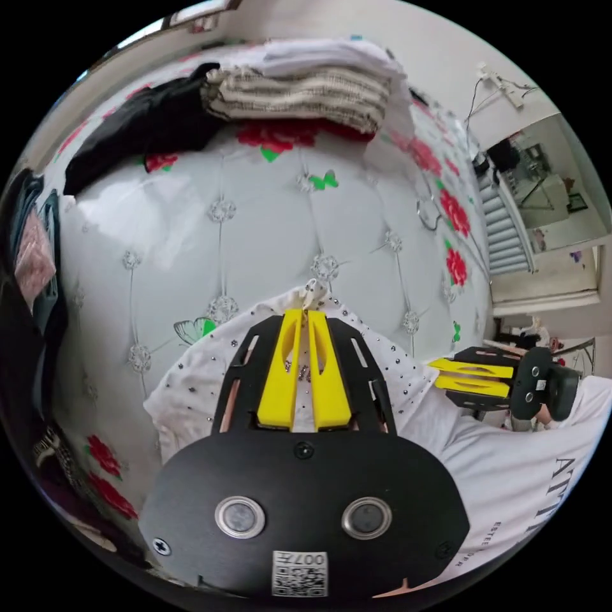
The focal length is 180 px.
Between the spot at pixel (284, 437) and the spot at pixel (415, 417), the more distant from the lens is the spot at pixel (415, 417).
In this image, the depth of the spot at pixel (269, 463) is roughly 0.041 m.
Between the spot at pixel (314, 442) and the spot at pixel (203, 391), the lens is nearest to the spot at pixel (314, 442).
